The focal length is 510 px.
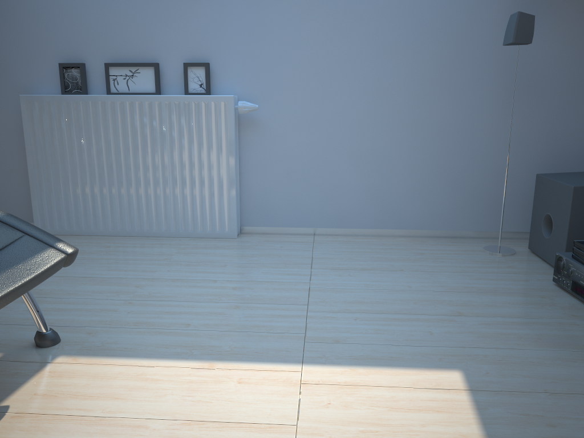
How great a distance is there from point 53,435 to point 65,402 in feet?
0.44

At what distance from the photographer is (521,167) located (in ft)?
9.27

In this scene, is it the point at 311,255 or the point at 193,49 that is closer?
the point at 311,255

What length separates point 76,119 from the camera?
2807mm

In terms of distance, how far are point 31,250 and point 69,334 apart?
46 cm

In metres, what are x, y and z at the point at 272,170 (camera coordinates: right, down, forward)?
(-0.11, -0.28, 2.92)

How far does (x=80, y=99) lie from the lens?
109 inches

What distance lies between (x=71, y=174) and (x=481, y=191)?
7.67ft

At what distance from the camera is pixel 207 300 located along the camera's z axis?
199 cm

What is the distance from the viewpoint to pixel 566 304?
196 centimetres

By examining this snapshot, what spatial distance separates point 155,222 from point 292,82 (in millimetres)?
1106

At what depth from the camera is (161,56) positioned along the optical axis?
2.82 metres

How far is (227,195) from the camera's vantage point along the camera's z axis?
2.85m

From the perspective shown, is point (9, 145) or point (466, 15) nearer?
point (466, 15)

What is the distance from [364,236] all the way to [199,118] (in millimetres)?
1148

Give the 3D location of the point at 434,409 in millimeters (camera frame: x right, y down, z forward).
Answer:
(361, 485, 1285)

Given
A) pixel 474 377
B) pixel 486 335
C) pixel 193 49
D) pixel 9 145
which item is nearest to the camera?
pixel 474 377

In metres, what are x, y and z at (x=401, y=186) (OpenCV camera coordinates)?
(0.63, -0.18, 2.89)

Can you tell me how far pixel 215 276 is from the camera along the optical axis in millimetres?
2269

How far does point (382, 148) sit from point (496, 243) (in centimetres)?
83

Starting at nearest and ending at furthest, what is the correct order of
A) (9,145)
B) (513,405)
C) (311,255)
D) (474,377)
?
(513,405) → (474,377) → (311,255) → (9,145)

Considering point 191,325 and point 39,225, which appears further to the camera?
point 39,225

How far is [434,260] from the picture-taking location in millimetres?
2510
